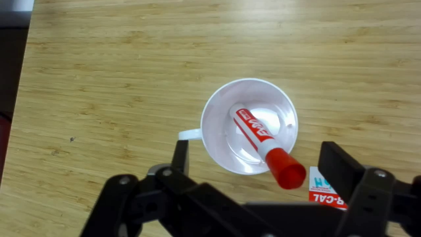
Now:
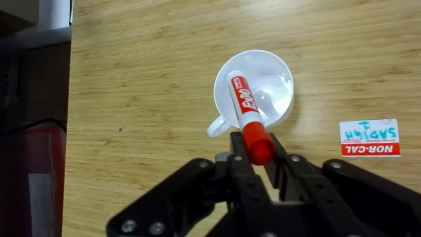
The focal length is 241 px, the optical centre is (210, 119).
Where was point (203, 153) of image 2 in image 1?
hidden
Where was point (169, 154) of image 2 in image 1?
hidden
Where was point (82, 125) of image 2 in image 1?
[28, 128]
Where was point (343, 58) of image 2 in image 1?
[321, 98]
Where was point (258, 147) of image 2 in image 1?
moved
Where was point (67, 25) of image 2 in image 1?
[30, 9]
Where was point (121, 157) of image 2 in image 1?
[69, 170]
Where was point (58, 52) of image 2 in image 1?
[20, 36]
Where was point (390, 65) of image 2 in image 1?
[368, 114]
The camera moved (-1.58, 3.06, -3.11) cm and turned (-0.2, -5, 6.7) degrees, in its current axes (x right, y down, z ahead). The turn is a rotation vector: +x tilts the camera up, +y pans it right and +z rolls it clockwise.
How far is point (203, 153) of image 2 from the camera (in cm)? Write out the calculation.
In image 1: hidden, so can't triangulate
Estimated depth ~ 32.8 cm
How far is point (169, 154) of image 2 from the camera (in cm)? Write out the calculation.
In image 1: hidden, so can't triangulate
Estimated depth ~ 34.7 cm
